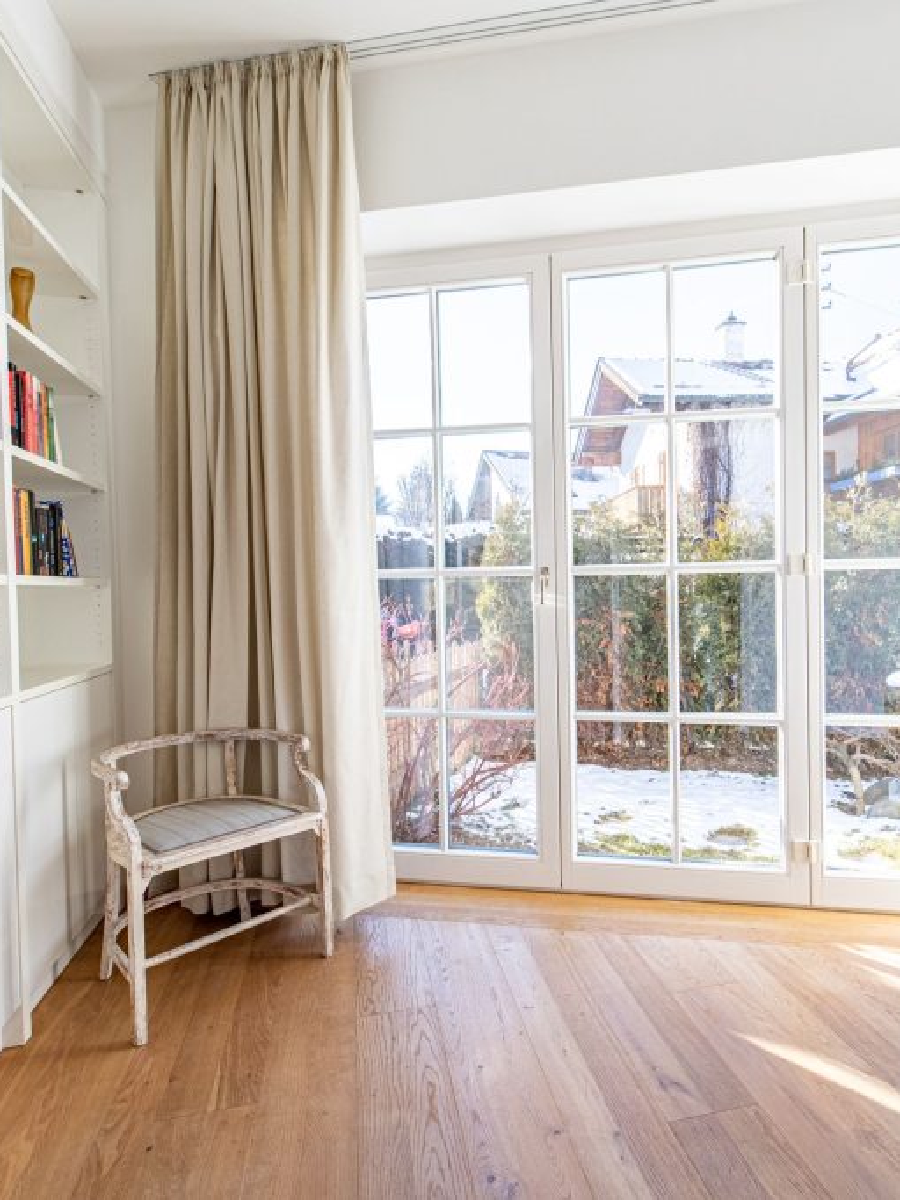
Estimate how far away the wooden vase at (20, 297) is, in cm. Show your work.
Edges: (21, 266), (26, 328)
Real span ≈ 16.9 cm
Span in the image = √((26 - 21)² + (328 - 266)²) = 62 px
Focal length ≈ 710 px
Distance from the camera = focal length × real span / span in the image = 710 × 16.9 / 62 = 193.5 cm
